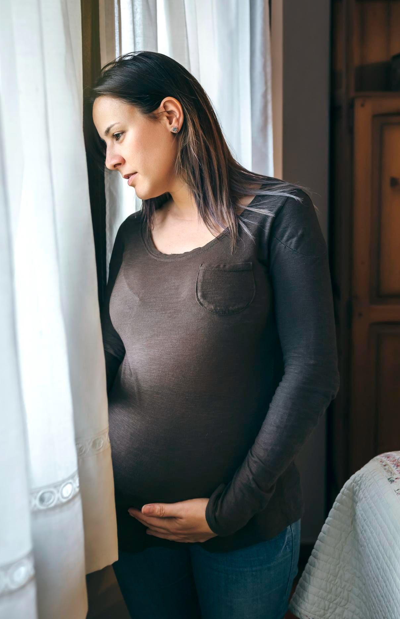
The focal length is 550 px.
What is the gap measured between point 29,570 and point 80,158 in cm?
51

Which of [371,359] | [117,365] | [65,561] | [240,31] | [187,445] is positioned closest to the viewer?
[65,561]

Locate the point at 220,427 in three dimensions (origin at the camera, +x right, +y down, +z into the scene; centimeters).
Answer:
(3, 19, 89)

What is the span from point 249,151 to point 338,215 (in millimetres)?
637

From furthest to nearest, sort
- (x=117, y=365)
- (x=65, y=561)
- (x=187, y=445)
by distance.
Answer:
(x=117, y=365) > (x=187, y=445) > (x=65, y=561)

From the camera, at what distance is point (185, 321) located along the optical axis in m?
0.88

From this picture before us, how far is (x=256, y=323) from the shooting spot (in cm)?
89

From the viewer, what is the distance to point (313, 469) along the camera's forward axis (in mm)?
2270

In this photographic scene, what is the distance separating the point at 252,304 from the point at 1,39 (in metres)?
0.50

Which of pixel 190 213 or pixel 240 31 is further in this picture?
pixel 240 31

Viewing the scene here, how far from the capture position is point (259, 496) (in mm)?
851

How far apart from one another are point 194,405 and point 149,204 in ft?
1.39

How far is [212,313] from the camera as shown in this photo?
870mm

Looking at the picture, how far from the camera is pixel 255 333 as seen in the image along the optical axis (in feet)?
2.95

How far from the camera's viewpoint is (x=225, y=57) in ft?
4.95

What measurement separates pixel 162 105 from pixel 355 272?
4.12ft

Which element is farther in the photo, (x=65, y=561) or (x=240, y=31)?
(x=240, y=31)

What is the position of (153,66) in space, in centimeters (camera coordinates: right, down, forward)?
(-8, -41, 95)

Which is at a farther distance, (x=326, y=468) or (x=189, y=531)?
(x=326, y=468)

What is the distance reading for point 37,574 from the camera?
0.63 meters

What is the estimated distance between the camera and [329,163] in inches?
85.8

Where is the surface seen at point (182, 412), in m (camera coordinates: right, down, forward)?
(-0.03, 0.17, 0.89)
